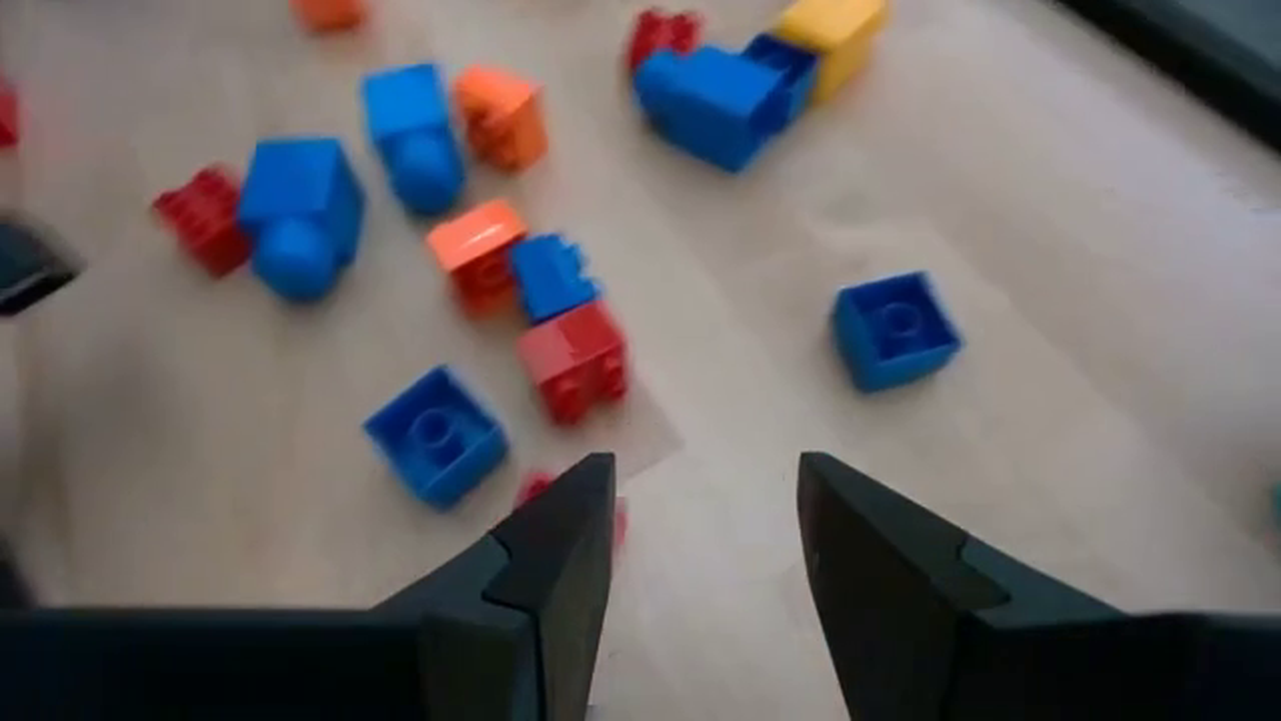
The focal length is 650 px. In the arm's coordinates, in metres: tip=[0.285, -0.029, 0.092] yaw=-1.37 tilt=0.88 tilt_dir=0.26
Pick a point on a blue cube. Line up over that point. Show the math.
Blue cube: at (891, 327)
Going straight down, the gripper lands at: (700, 592)
Gap right in the image ~ 0.070 m
Gap up in the image ~ 0.087 m
Image right, in the arm's axes = (cos(yaw), sin(yaw)) = (cos(-1.37), sin(-1.37)) = (0.199, -0.980)
Image up, in the arm's axes = (-sin(yaw), cos(yaw)) = (0.980, 0.199)
Move = gap right * image right + gap up * image up = 0.070 * (0.199, -0.980) + 0.087 * (0.980, 0.199) = (0.099, -0.051) m
Goal = tip + move = (0.285, -0.029) + (0.099, -0.051) = (0.384, -0.080) m
Length of the move = sqrt(0.099**2 + (-0.051)**2) = 0.111 m
Lined up to begin with (within 0.02 m)? 0.111 >= 0.02, so no
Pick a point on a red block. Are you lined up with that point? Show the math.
Red block: at (197, 207)
Going straight down, the gripper lands at: (700, 592)
Gap right in the image ~ -0.190 m
Gap up in the image ~ 0.137 m
Image right, in the arm's axes = (cos(yaw), sin(yaw)) = (cos(-1.37), sin(-1.37)) = (0.199, -0.980)
Image up, in the arm's axes = (-sin(yaw), cos(yaw)) = (0.980, 0.199)
Move = gap right * image right + gap up * image up = -0.190 * (0.199, -0.980) + 0.137 * (0.980, 0.199) = (0.096, 0.213) m
Goal = tip + move = (0.285, -0.029) + (0.096, 0.213) = (0.381, 0.184) m
Length of the move = sqrt(0.096**2 + 0.213**2) = 0.234 m
Lined up (within 0.02 m)? 0.234 >= 0.02, so no
